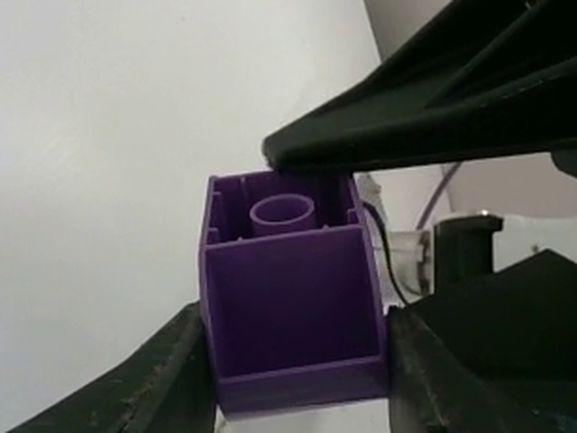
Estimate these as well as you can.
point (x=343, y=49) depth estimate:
73 centimetres
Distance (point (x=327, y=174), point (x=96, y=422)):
8 centimetres
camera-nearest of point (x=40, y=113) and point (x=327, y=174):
point (x=327, y=174)
